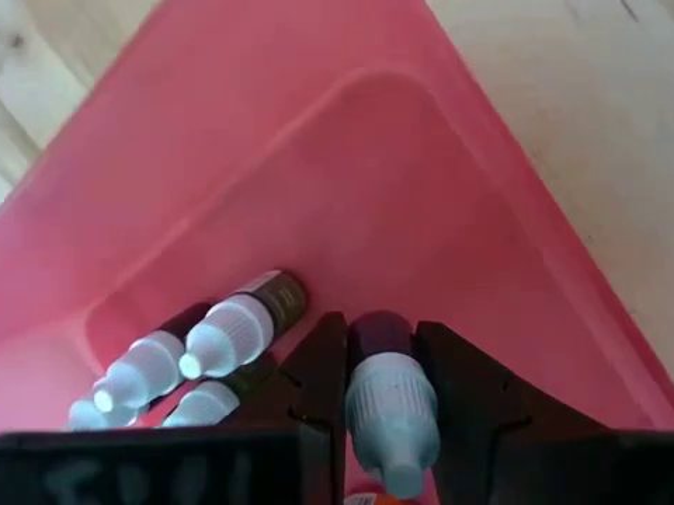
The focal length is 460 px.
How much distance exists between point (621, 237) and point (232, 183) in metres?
0.12

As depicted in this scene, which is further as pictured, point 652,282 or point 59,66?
point 59,66

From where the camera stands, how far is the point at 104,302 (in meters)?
0.19

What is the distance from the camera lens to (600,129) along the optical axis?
11.9 cm

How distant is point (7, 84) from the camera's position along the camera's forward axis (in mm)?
181

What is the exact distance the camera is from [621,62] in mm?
115

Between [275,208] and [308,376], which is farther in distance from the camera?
[275,208]

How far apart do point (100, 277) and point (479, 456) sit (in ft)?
0.55

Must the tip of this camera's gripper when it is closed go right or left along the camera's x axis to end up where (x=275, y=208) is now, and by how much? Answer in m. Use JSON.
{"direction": "left", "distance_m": 0.033}

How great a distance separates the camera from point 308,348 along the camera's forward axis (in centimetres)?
8.6

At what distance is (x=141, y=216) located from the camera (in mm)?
171

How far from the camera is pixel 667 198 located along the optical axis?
0.387 feet

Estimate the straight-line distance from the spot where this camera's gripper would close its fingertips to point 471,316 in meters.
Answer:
0.05

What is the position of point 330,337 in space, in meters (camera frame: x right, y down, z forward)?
(-0.001, 0.017, 0.091)

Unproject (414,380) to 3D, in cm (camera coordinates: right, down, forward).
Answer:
(1.4, 2.2, 7.9)

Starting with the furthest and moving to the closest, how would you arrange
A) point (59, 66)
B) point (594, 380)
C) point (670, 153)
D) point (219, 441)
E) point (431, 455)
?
point (59, 66)
point (594, 380)
point (670, 153)
point (431, 455)
point (219, 441)

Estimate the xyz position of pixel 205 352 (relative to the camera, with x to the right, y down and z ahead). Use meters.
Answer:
(-0.036, 0.028, 0.126)

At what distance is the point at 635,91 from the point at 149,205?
0.16 m

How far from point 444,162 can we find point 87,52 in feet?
0.44

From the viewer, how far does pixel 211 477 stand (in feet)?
0.12

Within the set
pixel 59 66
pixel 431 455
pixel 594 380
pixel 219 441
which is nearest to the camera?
pixel 219 441

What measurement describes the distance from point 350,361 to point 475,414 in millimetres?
29

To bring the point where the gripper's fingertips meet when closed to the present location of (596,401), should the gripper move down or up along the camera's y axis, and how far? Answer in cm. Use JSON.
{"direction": "down", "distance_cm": 2.7}

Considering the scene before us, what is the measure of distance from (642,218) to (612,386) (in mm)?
53

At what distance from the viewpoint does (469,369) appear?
76mm

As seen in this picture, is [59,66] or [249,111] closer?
[249,111]

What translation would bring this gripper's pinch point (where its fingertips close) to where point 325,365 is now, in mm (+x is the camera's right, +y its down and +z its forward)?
(-14, -1, -31)
